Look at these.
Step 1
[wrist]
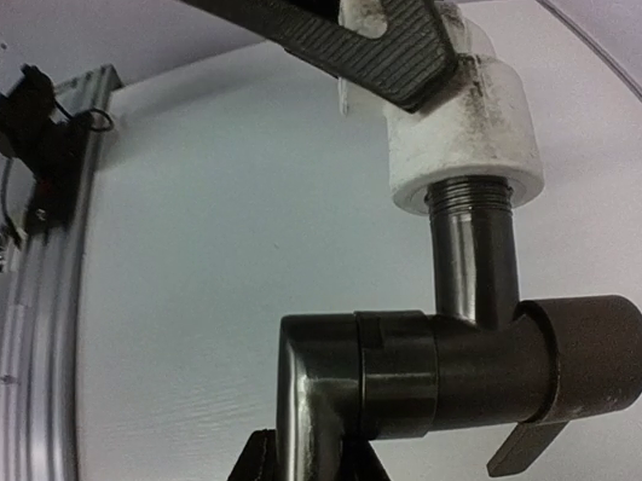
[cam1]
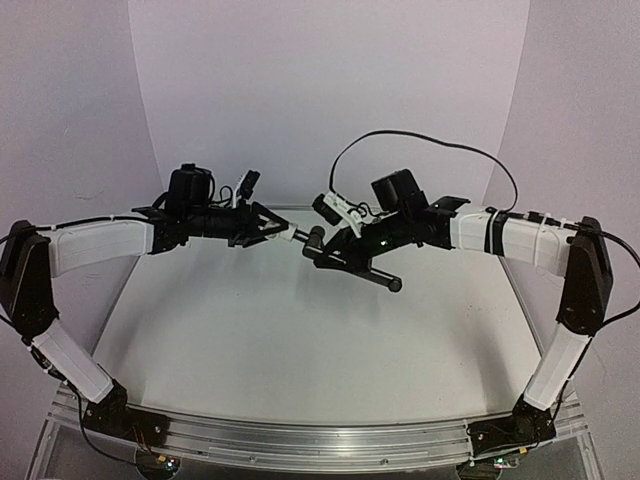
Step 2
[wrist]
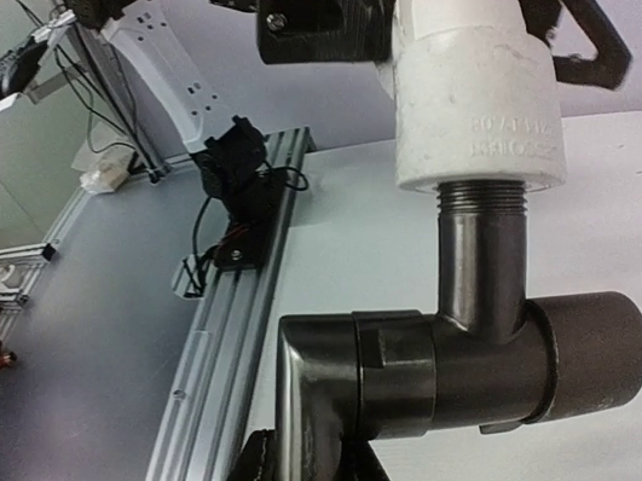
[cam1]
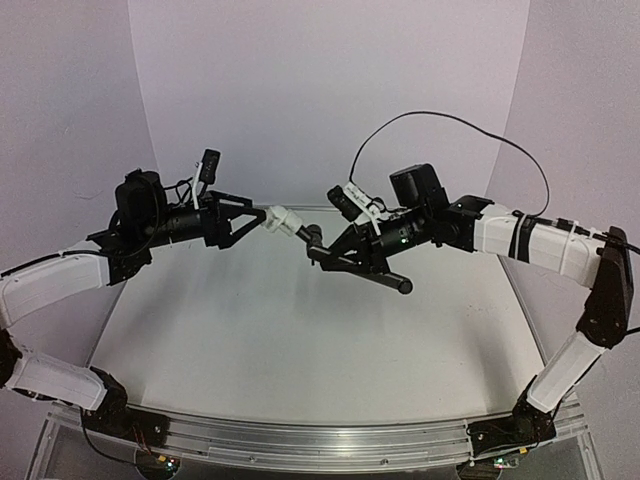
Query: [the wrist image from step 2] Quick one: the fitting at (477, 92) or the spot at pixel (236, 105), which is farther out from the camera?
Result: The spot at pixel (236, 105) is the more distant one.
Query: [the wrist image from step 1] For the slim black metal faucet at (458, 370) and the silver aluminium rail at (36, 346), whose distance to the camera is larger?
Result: The silver aluminium rail sits farther back.
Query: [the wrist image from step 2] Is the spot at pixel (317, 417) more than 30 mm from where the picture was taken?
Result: yep
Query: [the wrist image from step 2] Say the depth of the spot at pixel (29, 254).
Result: Its depth is about 724 mm.
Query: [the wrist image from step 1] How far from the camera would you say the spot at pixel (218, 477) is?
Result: Roughly 273 mm.
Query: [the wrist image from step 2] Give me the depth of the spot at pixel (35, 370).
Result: Depth: 522 mm.
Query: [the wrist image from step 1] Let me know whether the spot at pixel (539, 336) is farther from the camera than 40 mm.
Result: yep
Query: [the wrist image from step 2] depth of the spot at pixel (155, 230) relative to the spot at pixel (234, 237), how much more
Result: 98 mm behind.
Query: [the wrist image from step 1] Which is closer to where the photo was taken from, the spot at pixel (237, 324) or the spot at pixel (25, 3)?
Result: The closer one is the spot at pixel (237, 324).
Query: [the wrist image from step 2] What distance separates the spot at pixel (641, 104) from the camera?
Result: It's roughly 543 mm from the lens.
